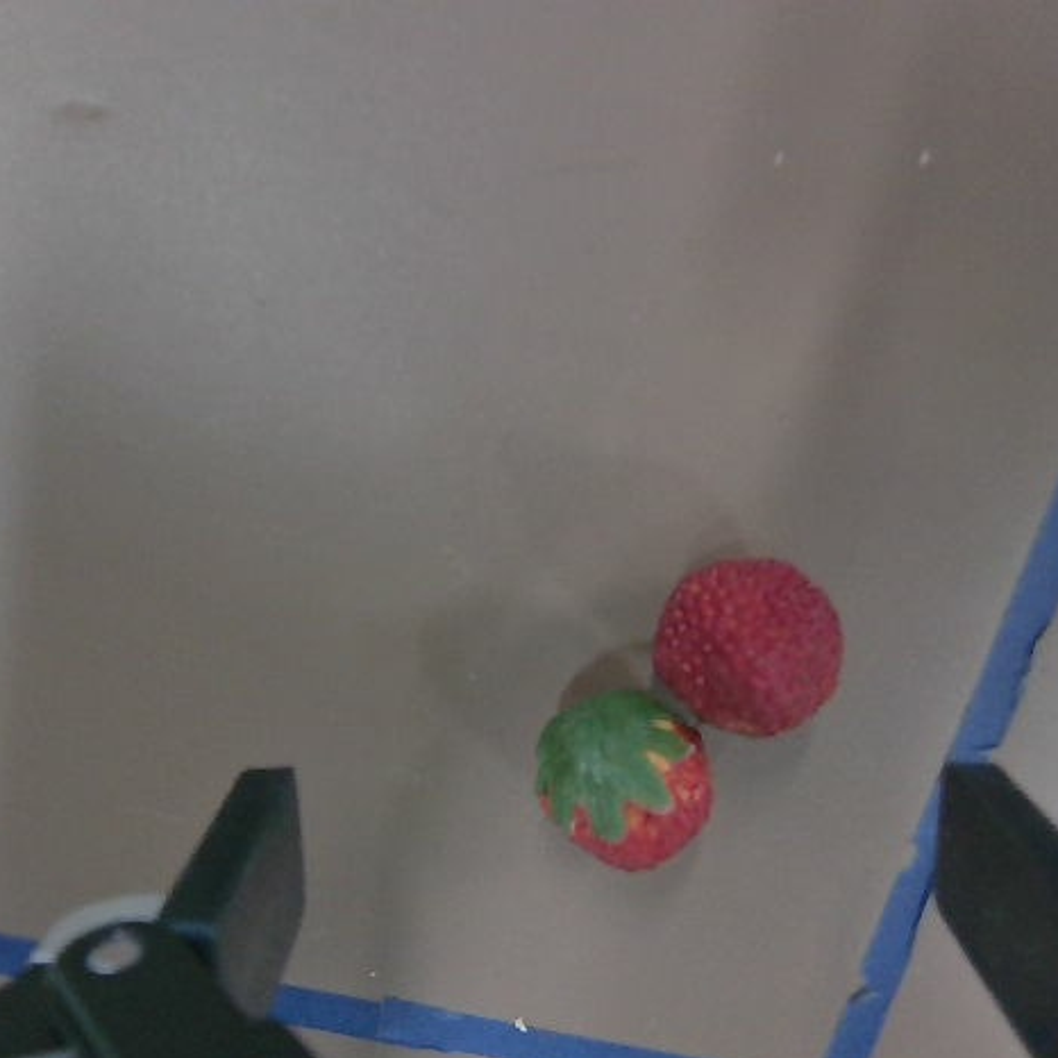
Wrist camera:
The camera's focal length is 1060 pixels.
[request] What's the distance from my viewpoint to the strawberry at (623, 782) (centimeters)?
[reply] 18.1 cm
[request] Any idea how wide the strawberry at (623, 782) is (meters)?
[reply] 0.031 m
